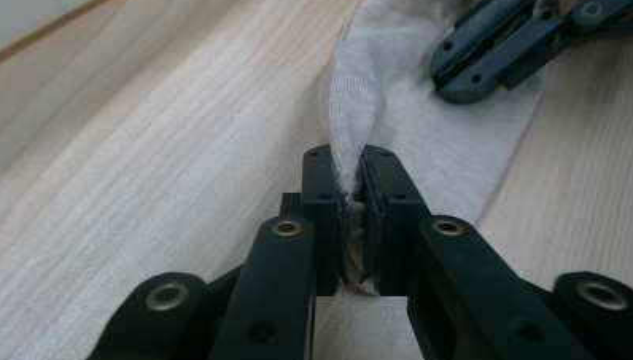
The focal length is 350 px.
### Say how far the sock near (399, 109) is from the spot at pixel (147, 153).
The actual distance between the sock near (399, 109) and the spot at pixel (147, 153) is close to 91 mm.

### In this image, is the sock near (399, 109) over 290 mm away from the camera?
no

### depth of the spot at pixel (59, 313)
The spot at pixel (59, 313) has a depth from the camera of 95 mm.

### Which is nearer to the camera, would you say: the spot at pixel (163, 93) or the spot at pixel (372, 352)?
Of the spot at pixel (372, 352) and the spot at pixel (163, 93), the one nearer the lens is the spot at pixel (372, 352).

